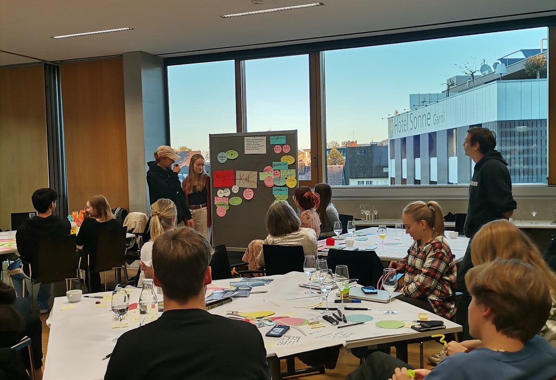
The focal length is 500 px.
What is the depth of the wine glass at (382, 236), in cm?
473.8
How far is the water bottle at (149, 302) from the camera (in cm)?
244.7
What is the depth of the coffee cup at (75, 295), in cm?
299.0
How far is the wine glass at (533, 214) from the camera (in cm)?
659.8
